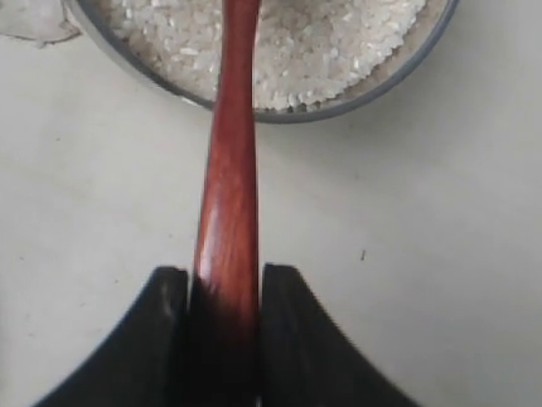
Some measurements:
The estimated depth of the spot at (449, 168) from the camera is 29 cm.
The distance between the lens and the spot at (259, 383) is 10 cm.
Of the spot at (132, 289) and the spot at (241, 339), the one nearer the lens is the spot at (241, 339).
